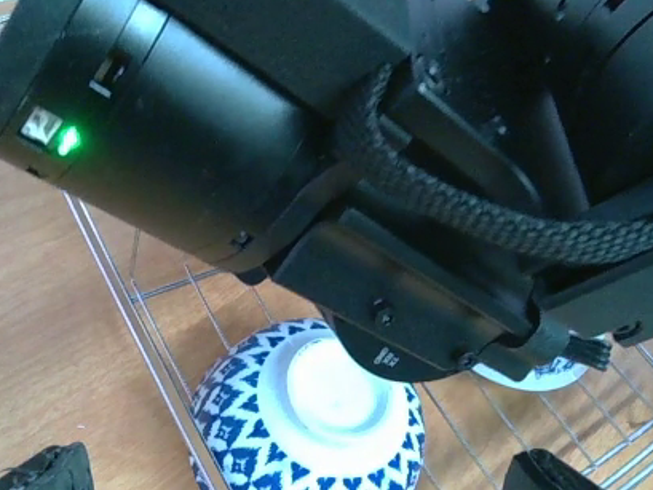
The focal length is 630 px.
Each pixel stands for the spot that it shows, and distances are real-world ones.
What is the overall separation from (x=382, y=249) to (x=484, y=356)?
1.78 inches

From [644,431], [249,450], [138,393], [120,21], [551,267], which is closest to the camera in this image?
[120,21]

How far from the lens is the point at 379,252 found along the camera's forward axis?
12.2 cm

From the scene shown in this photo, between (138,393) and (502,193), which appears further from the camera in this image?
(138,393)

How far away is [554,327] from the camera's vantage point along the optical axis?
137 millimetres

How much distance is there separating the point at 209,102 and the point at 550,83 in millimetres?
63

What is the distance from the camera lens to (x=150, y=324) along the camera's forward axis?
35.2 cm

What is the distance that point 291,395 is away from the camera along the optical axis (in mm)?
259

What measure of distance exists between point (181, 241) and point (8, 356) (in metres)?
0.251

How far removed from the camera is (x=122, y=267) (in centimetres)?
37.1

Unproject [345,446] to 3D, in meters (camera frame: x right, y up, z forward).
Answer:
(0.008, -0.083, 0.256)

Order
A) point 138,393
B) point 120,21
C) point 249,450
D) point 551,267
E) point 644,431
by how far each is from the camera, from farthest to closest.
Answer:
point 644,431 > point 138,393 > point 249,450 > point 551,267 > point 120,21

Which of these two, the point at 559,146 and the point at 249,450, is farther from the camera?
the point at 249,450

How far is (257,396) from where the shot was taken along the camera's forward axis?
0.265 m

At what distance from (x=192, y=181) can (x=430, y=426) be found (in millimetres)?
289

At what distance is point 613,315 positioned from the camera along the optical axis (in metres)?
0.111

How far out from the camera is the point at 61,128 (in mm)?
97

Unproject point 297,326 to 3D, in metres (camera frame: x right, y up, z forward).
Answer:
(-0.014, -0.039, 0.299)

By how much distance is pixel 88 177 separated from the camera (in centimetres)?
10.5

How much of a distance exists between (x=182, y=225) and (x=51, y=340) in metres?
0.256

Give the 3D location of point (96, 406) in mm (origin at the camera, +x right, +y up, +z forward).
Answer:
(-120, -84, 317)

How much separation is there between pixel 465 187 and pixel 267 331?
0.659 ft

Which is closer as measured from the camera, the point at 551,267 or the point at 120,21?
the point at 120,21
